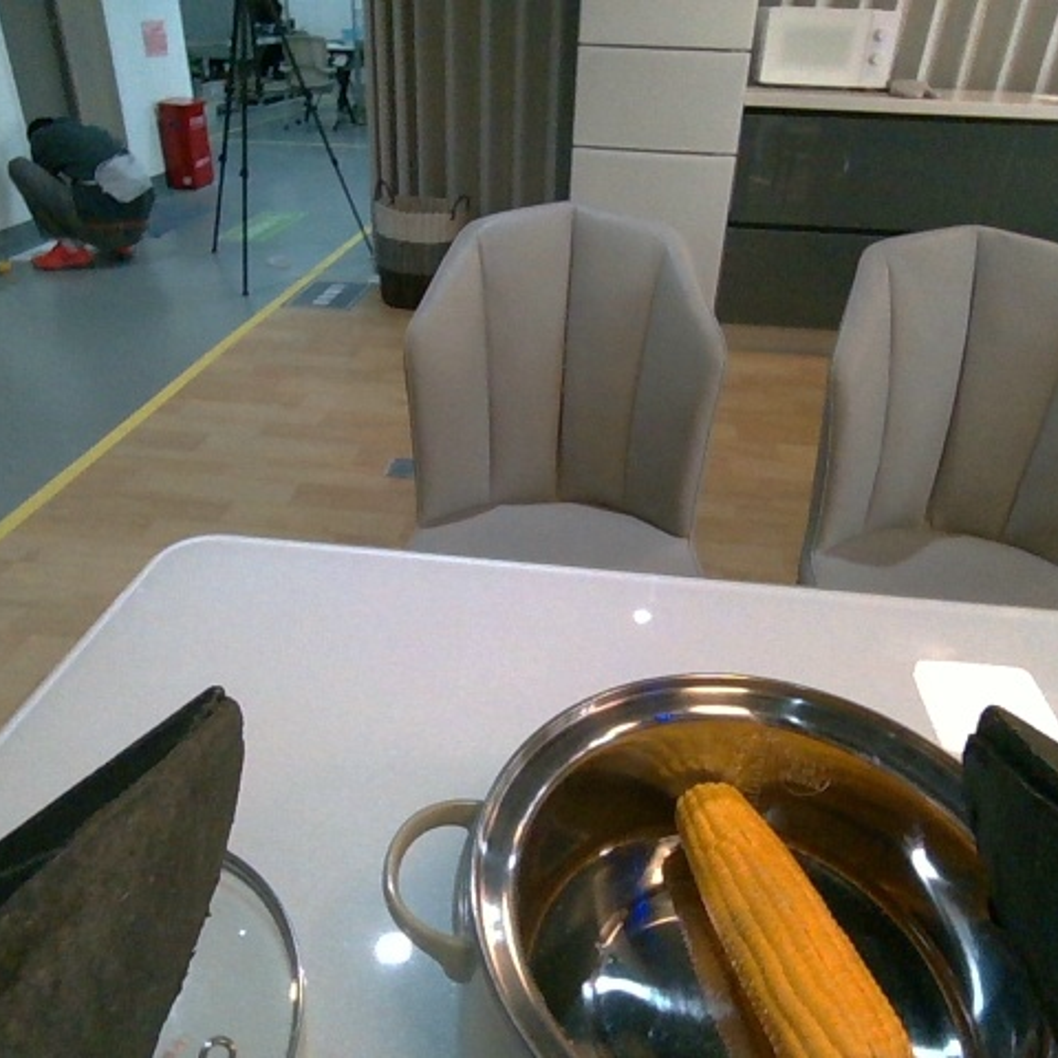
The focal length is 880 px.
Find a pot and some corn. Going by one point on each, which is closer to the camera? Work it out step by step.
Pot: at (567, 948), depth ≈ 40.6 cm
Corn: at (816, 1001), depth ≈ 34.2 cm
Compare the depths: 34.2 < 40.6
Answer: corn
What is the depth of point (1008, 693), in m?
0.672
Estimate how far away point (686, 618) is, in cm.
74.1
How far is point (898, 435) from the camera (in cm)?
134.3
